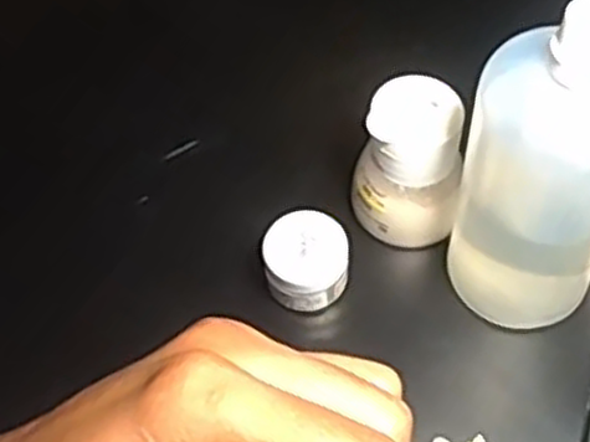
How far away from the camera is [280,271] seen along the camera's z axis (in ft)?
1.163

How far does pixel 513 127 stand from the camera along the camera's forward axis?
0.958 feet

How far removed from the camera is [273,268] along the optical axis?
356mm

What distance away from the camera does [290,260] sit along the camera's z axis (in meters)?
0.354

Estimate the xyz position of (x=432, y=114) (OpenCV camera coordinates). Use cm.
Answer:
(5.4, -4.2, 34.7)

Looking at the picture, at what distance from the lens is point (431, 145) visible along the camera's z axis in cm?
34.4

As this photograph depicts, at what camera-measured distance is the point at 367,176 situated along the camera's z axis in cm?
37.5

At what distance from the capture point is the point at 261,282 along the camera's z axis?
370mm

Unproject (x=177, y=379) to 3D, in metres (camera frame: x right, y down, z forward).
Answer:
(-0.026, 0.035, 0.213)

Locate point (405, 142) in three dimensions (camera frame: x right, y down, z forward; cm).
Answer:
(4.3, -3.1, 34.6)

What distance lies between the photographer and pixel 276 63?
1.630ft

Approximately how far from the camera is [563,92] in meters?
0.282
